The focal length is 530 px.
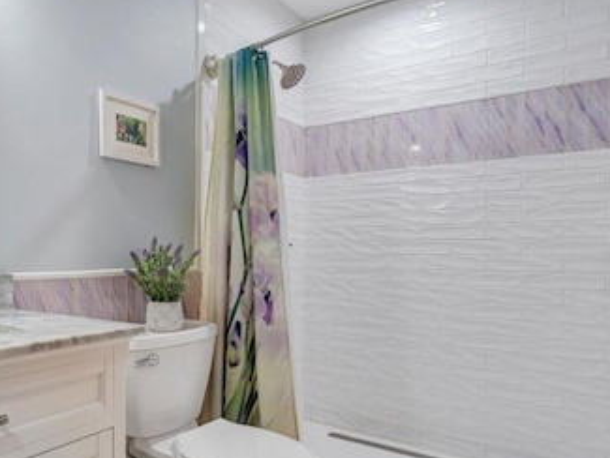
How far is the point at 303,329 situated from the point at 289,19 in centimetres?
167

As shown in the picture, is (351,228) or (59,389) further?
(351,228)

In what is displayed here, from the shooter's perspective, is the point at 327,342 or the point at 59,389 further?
the point at 327,342

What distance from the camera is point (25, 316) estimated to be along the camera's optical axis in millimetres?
1231

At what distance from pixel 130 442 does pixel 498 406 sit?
166cm

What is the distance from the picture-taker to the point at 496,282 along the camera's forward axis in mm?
2547

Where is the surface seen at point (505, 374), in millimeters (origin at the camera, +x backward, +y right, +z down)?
(-2502, 854, 649)

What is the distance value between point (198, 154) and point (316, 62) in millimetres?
1147

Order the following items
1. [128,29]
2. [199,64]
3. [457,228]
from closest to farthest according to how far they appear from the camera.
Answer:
[128,29], [199,64], [457,228]

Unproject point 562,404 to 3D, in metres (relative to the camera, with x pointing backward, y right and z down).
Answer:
(-2.40, 1.04, 0.74)

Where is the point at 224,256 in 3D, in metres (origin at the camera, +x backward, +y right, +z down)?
(-1.94, -0.31, 0.10)

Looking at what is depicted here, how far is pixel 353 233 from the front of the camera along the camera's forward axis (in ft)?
9.32

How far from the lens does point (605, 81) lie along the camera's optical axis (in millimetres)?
2413

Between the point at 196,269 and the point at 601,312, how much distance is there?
1641mm

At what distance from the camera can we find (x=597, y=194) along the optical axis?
7.87 ft

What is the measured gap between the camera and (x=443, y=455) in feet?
8.41

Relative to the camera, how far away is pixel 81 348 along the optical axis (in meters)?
0.95

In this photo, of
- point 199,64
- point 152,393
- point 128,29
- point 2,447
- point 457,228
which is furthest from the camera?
point 457,228

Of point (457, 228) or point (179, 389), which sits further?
point (457, 228)

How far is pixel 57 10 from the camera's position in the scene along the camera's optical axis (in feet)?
5.16

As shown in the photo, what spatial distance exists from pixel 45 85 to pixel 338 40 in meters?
1.80

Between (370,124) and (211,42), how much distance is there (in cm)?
96

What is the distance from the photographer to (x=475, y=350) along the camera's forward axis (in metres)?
2.56
